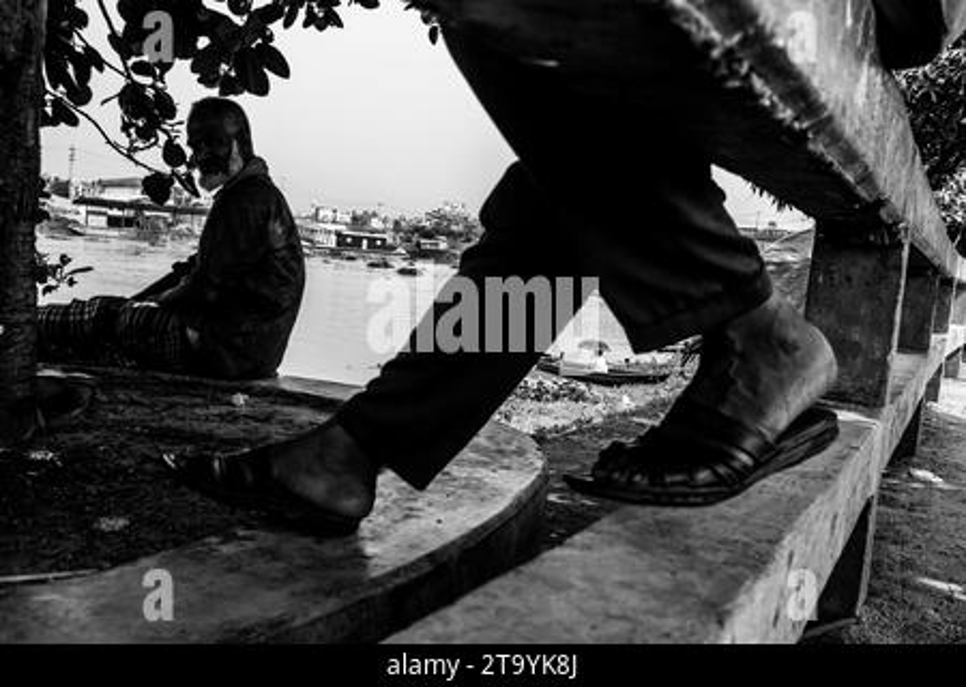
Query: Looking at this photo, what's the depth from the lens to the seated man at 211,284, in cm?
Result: 340.1 centimeters
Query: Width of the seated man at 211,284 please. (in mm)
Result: 372 millimeters
